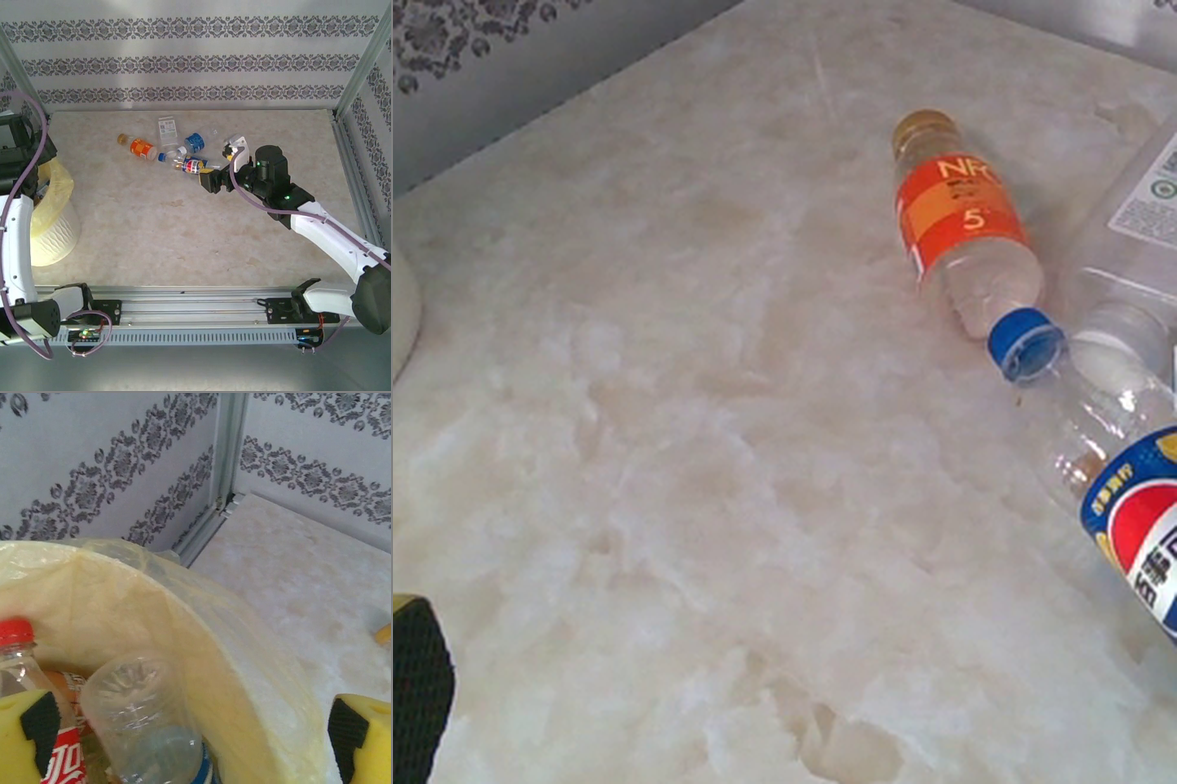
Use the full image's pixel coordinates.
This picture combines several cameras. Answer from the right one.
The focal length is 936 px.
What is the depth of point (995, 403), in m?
0.433
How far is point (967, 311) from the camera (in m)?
0.435
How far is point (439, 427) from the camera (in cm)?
47.9
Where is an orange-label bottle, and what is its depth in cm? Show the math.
Position in the image: (955, 221)
Edge pixels: (900, 224), (1004, 192)
Span in pixels = sqrt((1004 - 900)**2 + (224 - 192)**2) = 109 px
Real span ~ 5.3 cm
Depth = focal length * real span / span in pixels = 936 * 5.3 / 109 = 45.5 cm
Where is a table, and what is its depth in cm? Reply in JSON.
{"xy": [661, 493], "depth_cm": 42.6}
